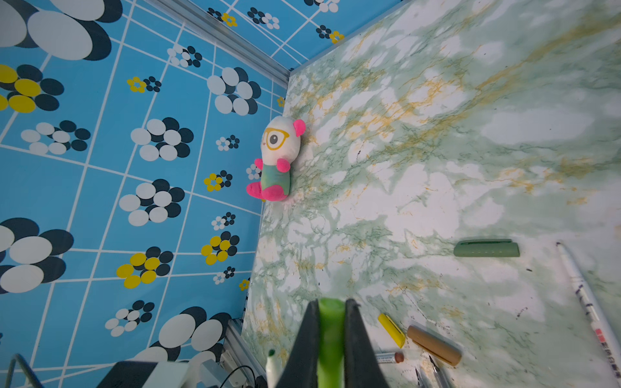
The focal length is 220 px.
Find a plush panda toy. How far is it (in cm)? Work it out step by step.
Location: (283, 132)
Edges: (265, 199), (286, 117)
Size in pixels = √((286 - 265)² + (199 - 117)²) = 85 px
Physical size ≈ 18.4 cm
Distance from the camera = focal length × physical size / size in pixels = 220 × 18.4 / 85 = 47.6 cm
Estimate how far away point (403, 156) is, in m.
0.328
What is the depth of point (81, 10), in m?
0.419
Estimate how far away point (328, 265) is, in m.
0.395
